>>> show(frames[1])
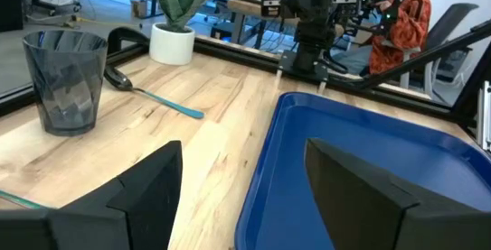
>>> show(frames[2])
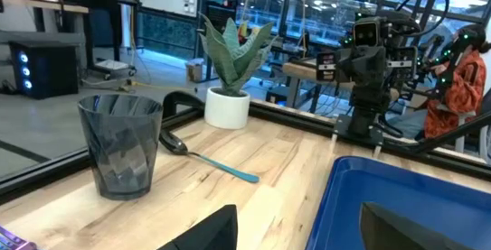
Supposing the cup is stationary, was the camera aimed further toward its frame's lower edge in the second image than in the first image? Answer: no
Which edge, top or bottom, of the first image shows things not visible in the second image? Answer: bottom
